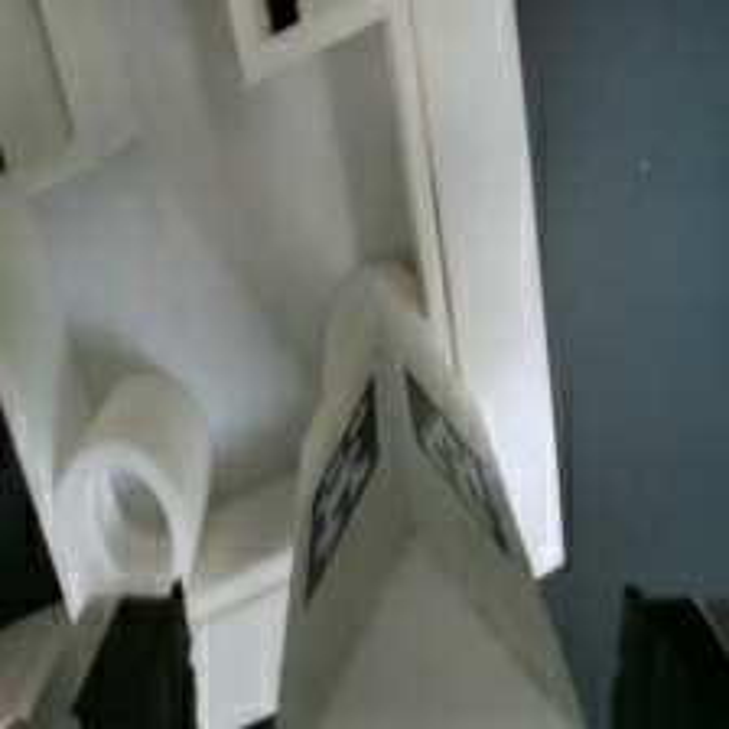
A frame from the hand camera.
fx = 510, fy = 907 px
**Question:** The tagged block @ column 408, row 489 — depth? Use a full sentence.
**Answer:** Looking through the camera, the tagged block @ column 408, row 489 is about 0.067 metres away.

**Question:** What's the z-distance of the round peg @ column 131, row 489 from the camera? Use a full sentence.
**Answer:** The camera depth at the round peg @ column 131, row 489 is 0.153 metres.

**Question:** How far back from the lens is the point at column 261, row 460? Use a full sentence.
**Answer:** The point at column 261, row 460 sits 0.156 metres from the camera.

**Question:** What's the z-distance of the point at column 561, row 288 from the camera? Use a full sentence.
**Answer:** The range from the camera to the point at column 561, row 288 is 0.153 metres.

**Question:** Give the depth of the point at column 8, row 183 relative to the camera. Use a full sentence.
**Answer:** The point at column 8, row 183 lies at roughly 0.118 metres from the camera.

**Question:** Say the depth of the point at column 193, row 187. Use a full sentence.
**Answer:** The distance between the lens and the point at column 193, row 187 is 0.138 metres.

